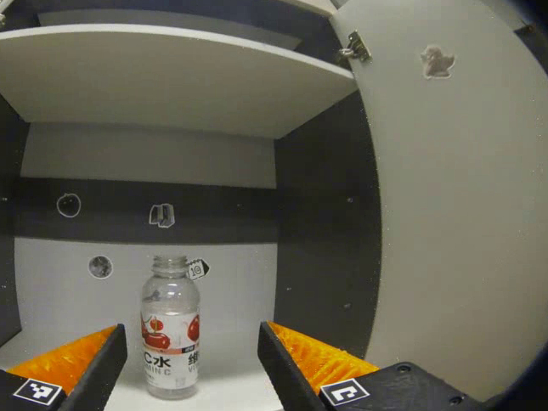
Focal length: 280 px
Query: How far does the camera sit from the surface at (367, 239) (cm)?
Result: 31.1
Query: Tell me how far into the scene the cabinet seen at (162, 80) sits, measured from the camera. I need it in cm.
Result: 27.9
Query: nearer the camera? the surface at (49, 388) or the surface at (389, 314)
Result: surface at (49, 388)
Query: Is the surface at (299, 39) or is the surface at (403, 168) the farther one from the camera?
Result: surface at (299, 39)
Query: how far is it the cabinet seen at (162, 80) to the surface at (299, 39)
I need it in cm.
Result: 27.5
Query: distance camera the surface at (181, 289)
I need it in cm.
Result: 23.5
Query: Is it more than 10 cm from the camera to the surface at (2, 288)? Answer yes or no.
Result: yes
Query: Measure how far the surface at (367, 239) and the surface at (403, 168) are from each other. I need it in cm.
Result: 10.2
